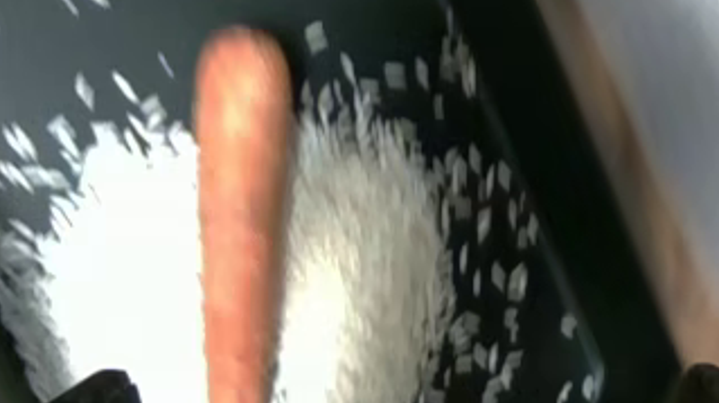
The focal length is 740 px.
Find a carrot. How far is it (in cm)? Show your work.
Location: (242, 91)
Endpoints: (203, 252), (280, 252)
Size in the image = 280 - 203 = 77 px
Actual size ≈ 2.2 cm
Depth = focal length · actual size / size in the image = 740 · 2.2 / 77 = 21.1 cm
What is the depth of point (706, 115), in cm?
24.7
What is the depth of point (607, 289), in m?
0.26
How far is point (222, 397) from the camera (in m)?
0.21
